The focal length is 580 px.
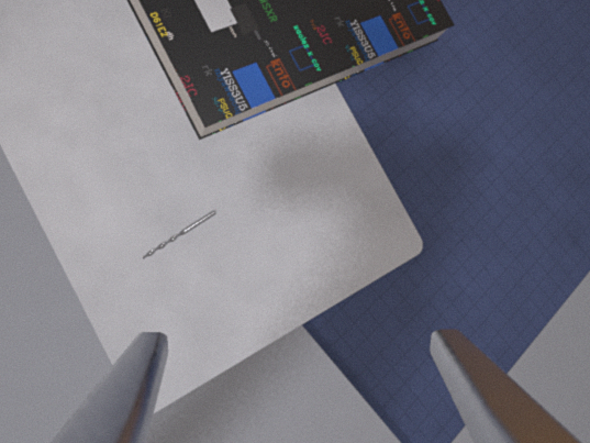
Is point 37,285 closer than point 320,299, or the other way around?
point 320,299

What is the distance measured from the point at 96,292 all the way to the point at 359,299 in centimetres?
18.5

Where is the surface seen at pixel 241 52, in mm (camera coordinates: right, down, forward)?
(-38, -120, 407)

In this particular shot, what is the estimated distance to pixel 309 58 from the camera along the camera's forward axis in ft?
1.388

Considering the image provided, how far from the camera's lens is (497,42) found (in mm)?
519

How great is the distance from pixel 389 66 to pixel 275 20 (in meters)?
0.110

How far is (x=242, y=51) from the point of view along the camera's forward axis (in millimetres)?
407

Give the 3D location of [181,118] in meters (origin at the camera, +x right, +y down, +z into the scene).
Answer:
(-0.081, -0.074, 0.410)

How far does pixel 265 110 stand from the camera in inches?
16.96

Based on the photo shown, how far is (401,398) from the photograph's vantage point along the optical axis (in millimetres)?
421

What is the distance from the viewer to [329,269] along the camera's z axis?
0.422 m

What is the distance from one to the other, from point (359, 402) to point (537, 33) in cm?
72.1

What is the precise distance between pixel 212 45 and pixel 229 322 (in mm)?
192

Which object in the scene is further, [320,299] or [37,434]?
[37,434]

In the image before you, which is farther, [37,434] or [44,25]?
[37,434]

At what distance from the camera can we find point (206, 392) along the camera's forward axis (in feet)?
3.173

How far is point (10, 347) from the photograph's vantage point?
889 mm
